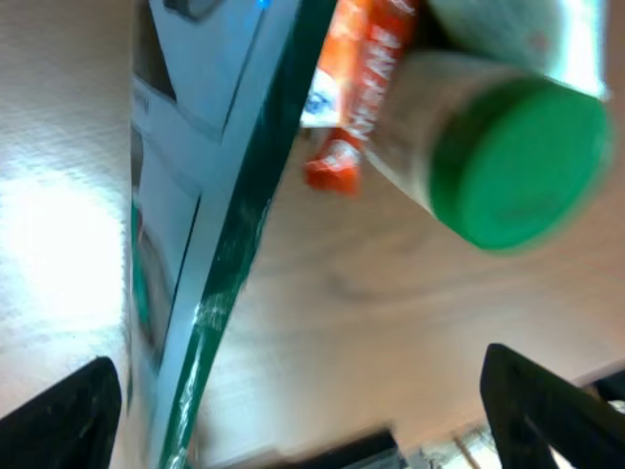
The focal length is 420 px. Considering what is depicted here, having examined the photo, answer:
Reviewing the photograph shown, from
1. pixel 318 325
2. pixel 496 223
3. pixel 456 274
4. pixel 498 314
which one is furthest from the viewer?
pixel 498 314

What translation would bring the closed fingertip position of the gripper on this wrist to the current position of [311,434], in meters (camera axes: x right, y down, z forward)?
(0.004, 0.134, 0.260)

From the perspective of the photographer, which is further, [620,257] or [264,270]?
[620,257]

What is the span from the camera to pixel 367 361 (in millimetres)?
330

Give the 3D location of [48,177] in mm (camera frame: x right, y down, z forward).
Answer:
(-114, -24, 175)

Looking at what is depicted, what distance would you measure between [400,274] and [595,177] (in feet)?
0.470

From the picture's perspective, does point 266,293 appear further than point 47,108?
Yes

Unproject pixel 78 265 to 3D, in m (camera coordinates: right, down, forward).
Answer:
(-0.115, 0.015, 0.201)

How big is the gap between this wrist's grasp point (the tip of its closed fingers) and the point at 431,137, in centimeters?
10.8

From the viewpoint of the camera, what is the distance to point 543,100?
0.466 ft

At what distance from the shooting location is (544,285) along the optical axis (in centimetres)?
36.4

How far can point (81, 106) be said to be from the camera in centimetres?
16.6

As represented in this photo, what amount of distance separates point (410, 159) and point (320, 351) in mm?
176

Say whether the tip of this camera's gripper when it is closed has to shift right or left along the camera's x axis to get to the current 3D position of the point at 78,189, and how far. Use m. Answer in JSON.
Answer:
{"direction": "left", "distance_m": 0.099}

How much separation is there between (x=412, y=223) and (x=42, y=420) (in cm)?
23.2

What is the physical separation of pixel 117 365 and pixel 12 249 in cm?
9.4

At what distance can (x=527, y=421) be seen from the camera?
8.1cm

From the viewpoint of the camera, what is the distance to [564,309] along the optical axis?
0.397 metres

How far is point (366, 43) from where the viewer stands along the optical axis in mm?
177

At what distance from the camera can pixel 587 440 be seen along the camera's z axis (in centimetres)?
6.5

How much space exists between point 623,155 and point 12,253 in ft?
1.265

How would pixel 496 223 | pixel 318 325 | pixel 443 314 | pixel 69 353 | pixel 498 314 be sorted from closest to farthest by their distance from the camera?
pixel 496 223
pixel 69 353
pixel 318 325
pixel 443 314
pixel 498 314

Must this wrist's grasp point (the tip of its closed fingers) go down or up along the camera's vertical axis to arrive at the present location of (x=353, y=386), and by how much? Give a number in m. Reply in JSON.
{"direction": "down", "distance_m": 0.087}

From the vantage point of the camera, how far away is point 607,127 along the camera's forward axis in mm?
152

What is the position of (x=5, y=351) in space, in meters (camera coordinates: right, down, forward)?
(-0.160, 0.061, 0.211)

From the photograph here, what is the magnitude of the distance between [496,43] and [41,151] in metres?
0.197
